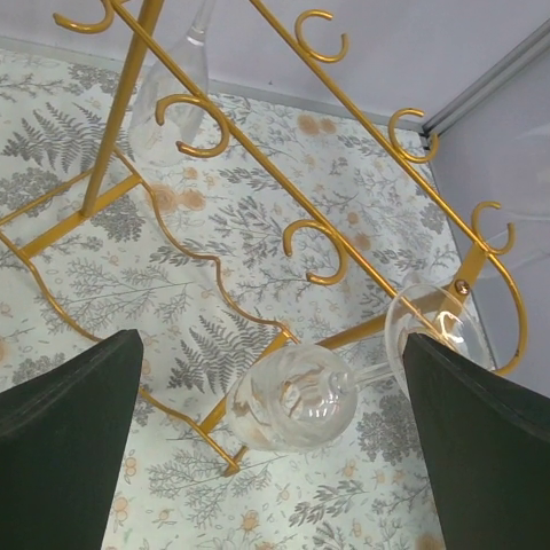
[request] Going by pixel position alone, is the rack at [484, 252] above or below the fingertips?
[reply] above
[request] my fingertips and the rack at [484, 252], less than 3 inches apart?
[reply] no
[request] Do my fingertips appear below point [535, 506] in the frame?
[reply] no
